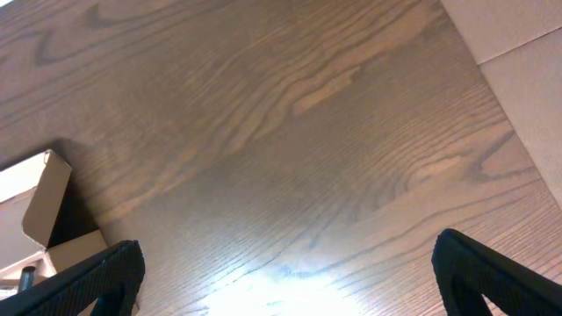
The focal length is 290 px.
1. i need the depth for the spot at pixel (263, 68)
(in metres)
0.415 metres
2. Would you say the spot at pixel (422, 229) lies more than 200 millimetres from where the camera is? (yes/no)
yes
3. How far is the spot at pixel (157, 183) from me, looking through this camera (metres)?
0.413 metres
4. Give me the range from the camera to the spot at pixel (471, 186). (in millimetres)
422 millimetres
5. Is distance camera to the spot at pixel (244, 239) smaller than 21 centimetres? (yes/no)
no
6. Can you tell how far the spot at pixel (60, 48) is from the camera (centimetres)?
40.9 centimetres
